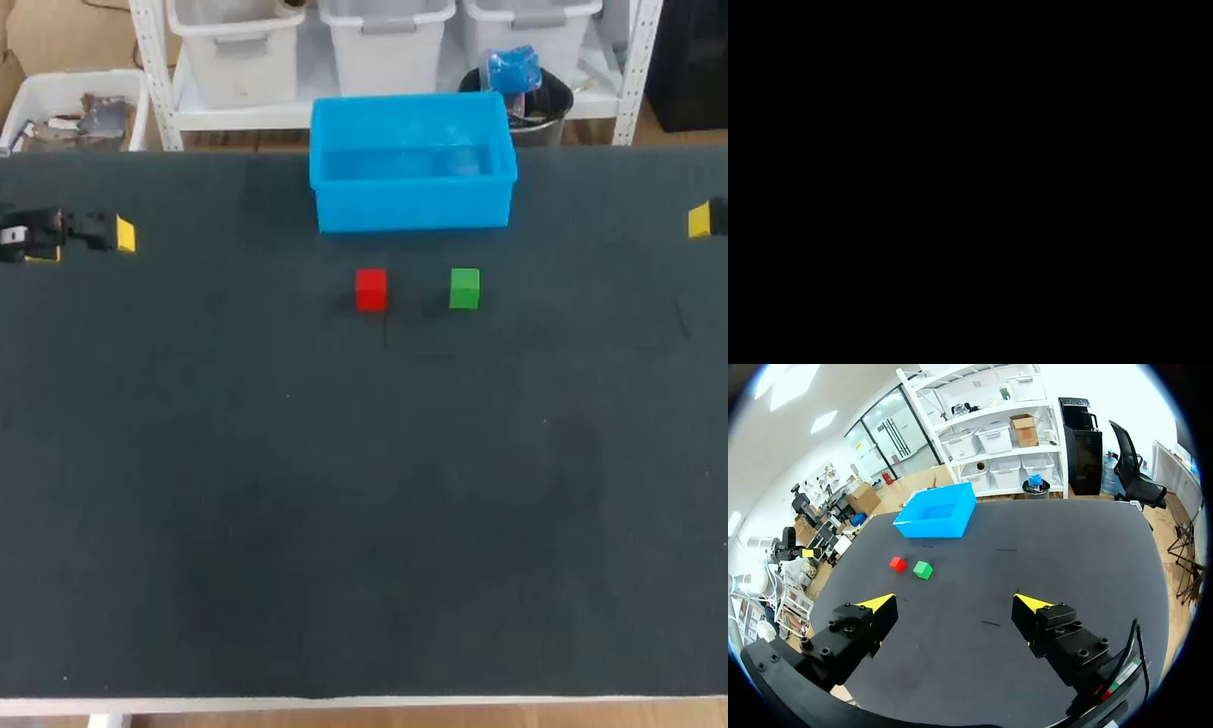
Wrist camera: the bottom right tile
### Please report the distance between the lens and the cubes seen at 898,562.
0.406 m

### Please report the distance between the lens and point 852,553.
0.612 m

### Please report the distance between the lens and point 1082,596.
0.205 m

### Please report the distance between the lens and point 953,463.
1.433 m

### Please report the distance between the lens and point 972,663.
0.206 m

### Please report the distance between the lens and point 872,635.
0.066 m

